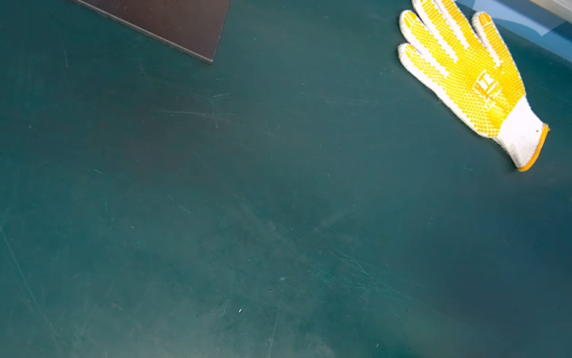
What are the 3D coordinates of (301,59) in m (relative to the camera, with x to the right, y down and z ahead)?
(0.012, -0.108, 0.310)

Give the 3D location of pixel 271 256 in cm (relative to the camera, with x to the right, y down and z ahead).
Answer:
(-1.4, 6.2, 26.1)

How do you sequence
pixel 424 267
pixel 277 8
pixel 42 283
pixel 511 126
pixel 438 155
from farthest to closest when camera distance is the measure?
pixel 511 126, pixel 438 155, pixel 424 267, pixel 277 8, pixel 42 283

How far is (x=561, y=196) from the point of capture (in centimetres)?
44.9

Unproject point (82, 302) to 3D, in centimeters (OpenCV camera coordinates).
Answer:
(-14.2, 8.1, 19.1)

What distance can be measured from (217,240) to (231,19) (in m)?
0.189

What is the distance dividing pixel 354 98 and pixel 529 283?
0.916 feet

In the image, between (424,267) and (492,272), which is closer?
(424,267)

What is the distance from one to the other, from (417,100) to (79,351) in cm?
38.4

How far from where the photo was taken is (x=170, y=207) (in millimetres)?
229

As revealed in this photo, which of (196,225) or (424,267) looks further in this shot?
(424,267)

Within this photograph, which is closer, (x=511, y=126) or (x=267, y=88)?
(x=267, y=88)

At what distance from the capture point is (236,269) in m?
0.245

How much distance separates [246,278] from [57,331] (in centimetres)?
13.9

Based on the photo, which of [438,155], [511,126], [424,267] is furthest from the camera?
[511,126]

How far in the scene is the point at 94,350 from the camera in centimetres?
19.0

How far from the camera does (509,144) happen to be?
15.99 inches

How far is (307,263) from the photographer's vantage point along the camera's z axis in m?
0.276

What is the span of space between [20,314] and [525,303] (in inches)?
19.05

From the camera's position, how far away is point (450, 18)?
0.398 metres

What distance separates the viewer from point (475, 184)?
1.264 feet

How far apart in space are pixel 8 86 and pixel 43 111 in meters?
0.028

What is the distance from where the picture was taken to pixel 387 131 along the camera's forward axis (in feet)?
1.123
